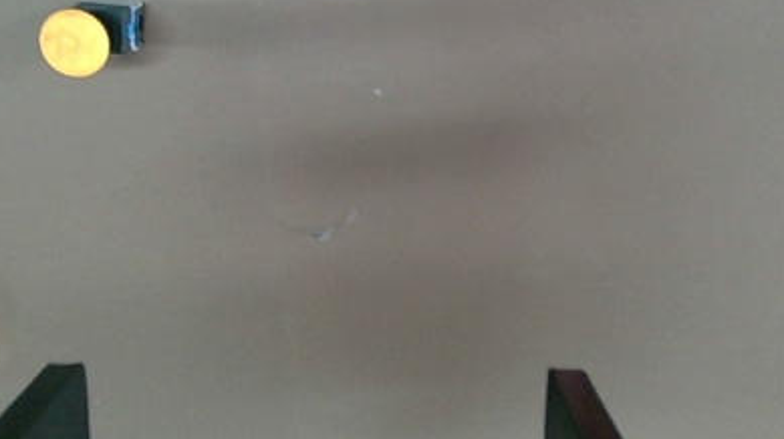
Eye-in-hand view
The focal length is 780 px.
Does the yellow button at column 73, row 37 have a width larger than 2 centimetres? yes
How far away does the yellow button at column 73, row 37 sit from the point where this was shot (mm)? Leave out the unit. 433
